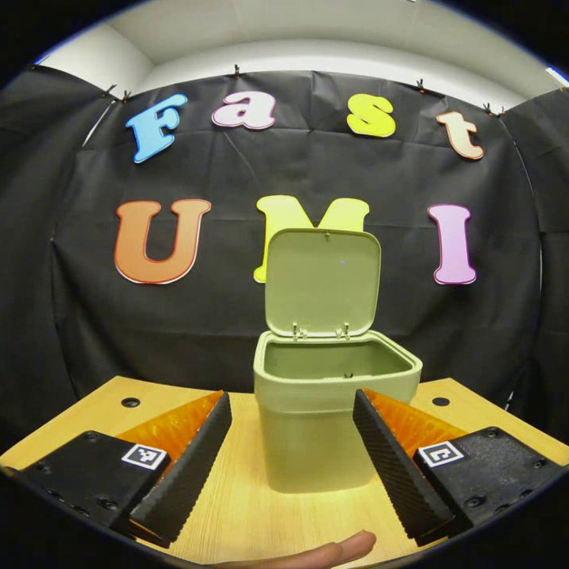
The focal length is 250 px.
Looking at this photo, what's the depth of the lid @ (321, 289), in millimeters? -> It's 397 mm away.
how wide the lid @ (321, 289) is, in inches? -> Maybe 7.1 in.
